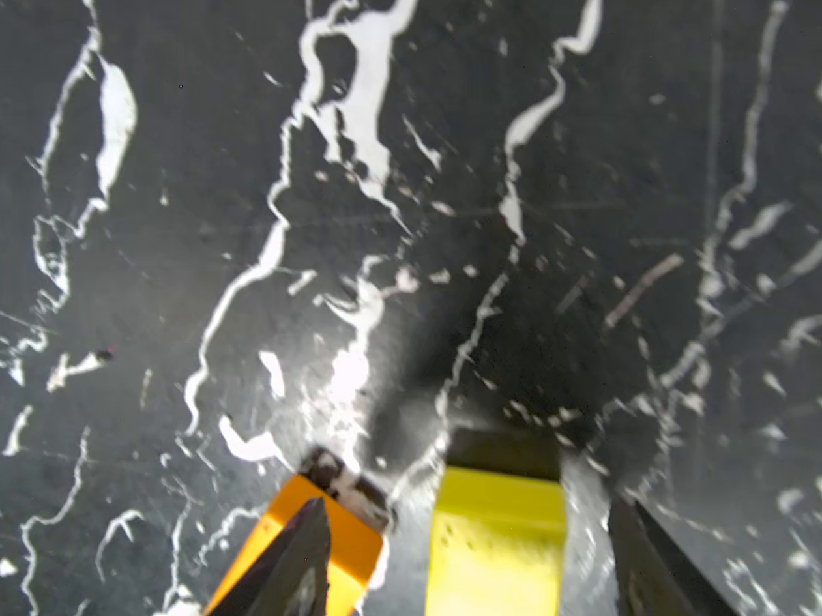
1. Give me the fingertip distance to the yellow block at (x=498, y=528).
8 mm.
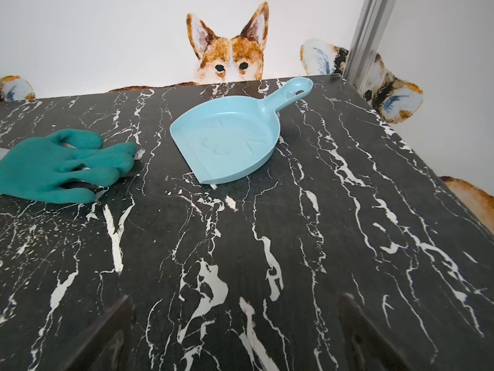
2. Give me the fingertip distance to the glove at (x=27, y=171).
284 mm.
